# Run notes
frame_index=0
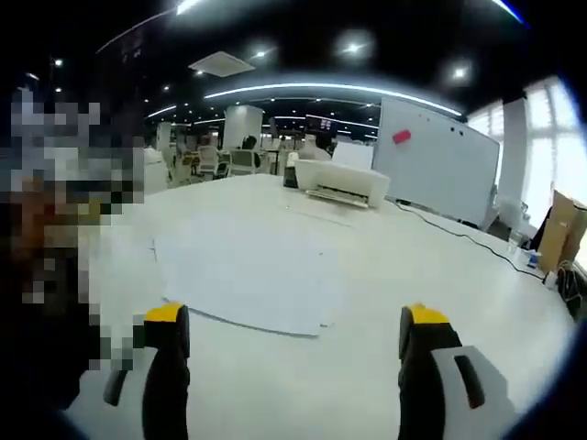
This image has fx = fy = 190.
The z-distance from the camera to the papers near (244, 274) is 11.1 inches.
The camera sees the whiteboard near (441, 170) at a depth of 33.5 inches.
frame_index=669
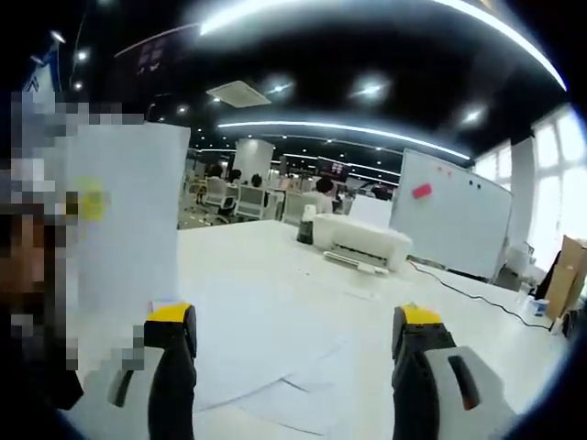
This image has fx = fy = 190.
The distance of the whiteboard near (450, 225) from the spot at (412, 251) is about 11.1 inches.
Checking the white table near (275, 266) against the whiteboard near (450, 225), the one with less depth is the white table.
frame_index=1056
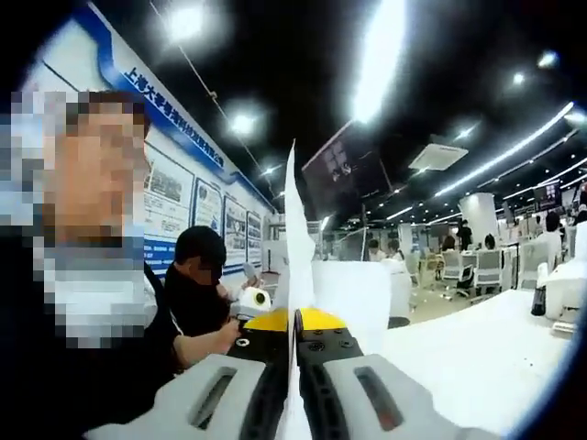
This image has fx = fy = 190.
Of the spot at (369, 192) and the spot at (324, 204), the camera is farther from the spot at (324, 204).
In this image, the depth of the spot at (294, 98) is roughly 82.7 inches.
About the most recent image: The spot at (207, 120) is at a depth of 83.8 inches.
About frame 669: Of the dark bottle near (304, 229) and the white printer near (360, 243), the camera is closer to the white printer.
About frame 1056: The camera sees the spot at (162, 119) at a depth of 50.9 inches.
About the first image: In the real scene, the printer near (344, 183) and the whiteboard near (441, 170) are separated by 25.7 inches, point to point.
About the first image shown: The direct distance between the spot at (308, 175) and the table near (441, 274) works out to 26.6 inches.
